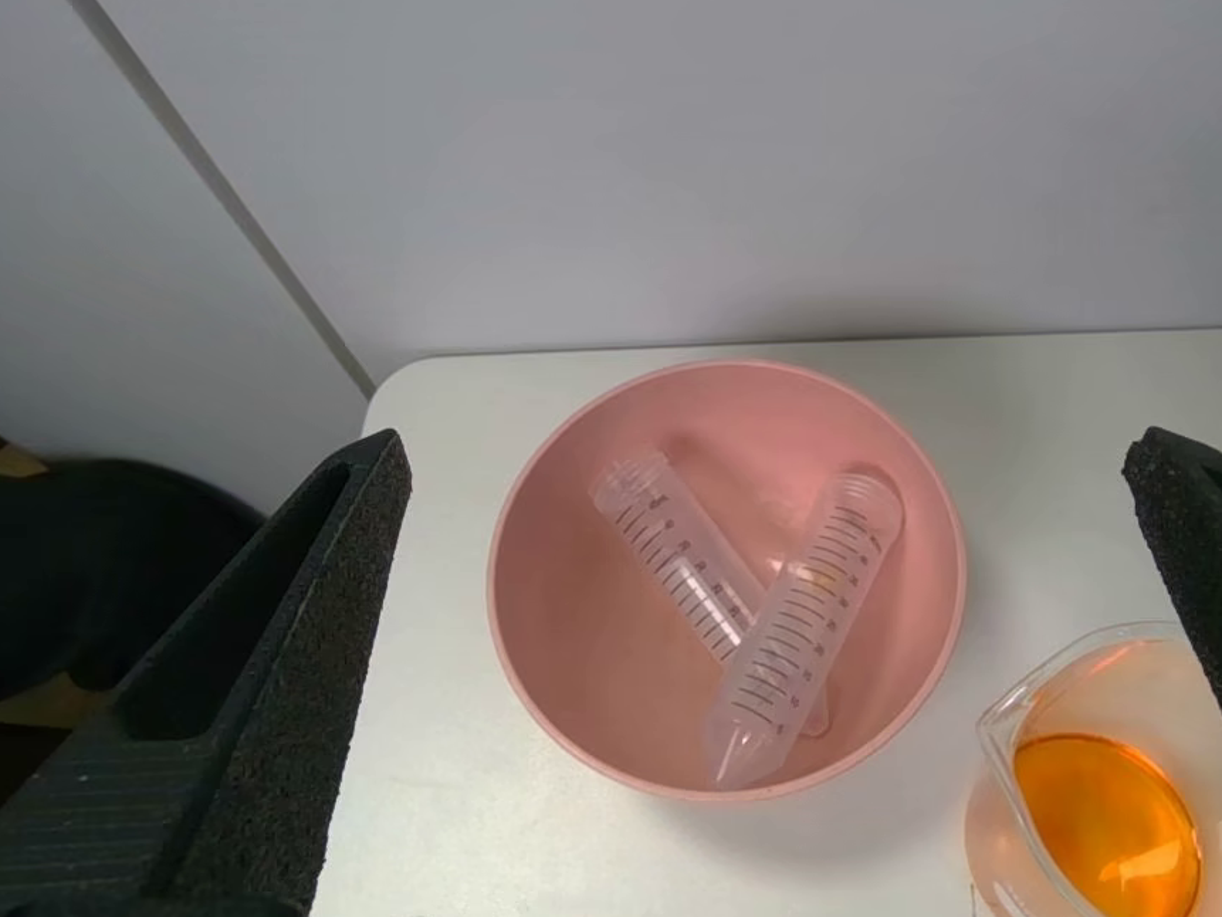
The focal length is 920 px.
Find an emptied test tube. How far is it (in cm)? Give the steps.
Position in the image: (812, 602)
Edges: (758, 613), (838, 654)
Apparent size = sqrt((838 - 758)^2 + (654 - 613)^2) = 90 px
Real size: about 2.8 cm
Depth = focal length * real size / apparent size = 920 * 2.8 / 90 = 28.6 cm
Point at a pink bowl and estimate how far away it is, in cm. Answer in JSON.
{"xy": [755, 425], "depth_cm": 34.0}
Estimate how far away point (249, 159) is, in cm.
32.7
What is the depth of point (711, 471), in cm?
35.0
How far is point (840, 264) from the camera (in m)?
0.370
